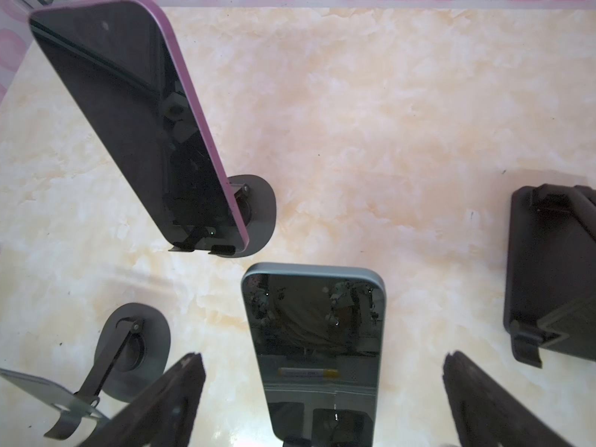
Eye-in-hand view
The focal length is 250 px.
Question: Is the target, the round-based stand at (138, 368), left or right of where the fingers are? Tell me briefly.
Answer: Going by the photo, left.

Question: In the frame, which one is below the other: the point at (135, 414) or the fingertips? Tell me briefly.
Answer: The point at (135, 414) appears below the fingertips in the frame.

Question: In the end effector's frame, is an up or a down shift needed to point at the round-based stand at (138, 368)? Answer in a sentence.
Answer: It's down.

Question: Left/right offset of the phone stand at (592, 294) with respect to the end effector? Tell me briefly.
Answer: Close to 14 centimetres right.

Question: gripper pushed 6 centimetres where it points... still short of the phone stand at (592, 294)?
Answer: No.

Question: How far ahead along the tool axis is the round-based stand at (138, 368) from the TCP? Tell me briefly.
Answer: Around 10 centimetres to go.

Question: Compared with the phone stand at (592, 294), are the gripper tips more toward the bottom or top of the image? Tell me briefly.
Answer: The gripper tips are closer to the bottom edge than the phone stand at (592, 294).

